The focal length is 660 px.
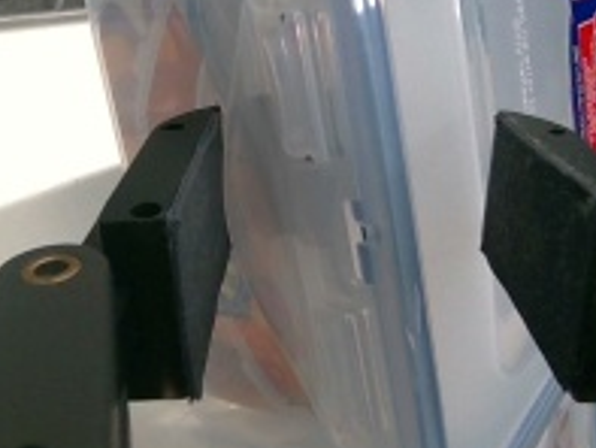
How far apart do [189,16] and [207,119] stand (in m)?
0.033

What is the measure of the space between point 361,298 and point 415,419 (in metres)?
0.025

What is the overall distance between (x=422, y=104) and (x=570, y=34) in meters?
0.099

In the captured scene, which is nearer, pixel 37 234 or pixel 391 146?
pixel 391 146

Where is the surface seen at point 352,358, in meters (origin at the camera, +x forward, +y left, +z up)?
(0.121, -0.010, -0.024)

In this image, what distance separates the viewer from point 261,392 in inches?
5.87

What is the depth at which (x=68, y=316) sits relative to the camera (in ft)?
0.218

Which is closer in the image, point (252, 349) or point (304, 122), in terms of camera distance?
point (304, 122)

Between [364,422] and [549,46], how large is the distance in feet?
0.375

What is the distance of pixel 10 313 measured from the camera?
0.219 feet

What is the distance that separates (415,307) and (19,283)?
0.060 metres

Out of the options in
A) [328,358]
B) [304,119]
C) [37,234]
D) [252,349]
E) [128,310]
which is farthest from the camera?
[37,234]

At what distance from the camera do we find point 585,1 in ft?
0.633

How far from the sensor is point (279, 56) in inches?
4.13

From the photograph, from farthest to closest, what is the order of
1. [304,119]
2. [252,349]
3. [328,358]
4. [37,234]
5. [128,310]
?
[37,234] > [252,349] > [328,358] > [304,119] > [128,310]

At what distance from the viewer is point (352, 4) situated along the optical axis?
0.311 ft

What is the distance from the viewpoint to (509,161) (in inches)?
3.94

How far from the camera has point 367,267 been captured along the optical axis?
4.20 inches

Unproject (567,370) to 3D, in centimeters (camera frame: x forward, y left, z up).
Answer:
(8.8, -3.6, -1.9)

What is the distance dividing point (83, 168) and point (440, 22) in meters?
0.341

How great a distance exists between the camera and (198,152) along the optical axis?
0.097 metres

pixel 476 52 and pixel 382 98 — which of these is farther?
pixel 476 52

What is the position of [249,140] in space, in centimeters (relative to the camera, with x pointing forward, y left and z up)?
(12.3, 0.9, 1.6)
